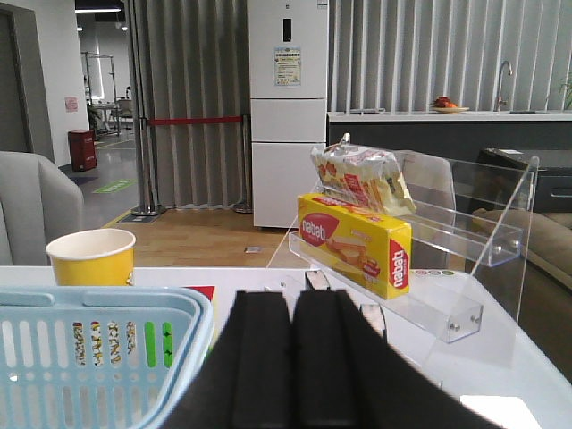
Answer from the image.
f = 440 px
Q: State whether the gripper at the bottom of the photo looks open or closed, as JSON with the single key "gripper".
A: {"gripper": "closed"}
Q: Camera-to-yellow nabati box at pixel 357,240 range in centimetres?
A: About 55.6 cm
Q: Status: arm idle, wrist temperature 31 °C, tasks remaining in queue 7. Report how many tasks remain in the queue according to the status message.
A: 7 tasks
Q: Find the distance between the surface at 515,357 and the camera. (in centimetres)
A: About 66.4 cm
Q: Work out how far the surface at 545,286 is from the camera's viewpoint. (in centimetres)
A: About 125.8 cm
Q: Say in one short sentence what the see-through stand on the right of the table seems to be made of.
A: It seems to be made of clear plastic, such as acrylic.
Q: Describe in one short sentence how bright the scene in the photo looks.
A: The scene is brightly and fairly evenly lit.
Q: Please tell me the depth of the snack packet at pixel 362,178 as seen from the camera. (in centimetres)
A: About 57.7 cm
